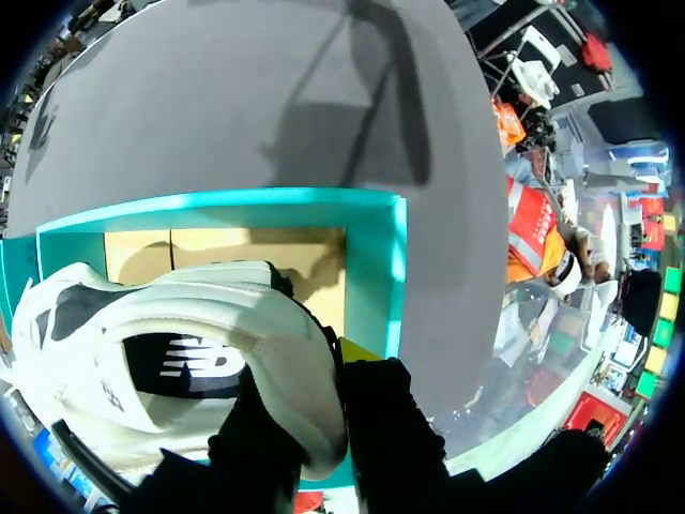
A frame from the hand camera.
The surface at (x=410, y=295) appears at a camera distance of 28.0 cm.
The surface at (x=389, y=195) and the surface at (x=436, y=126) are 23.8 cm apart.
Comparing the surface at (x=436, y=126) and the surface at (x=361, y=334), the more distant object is the surface at (x=436, y=126).
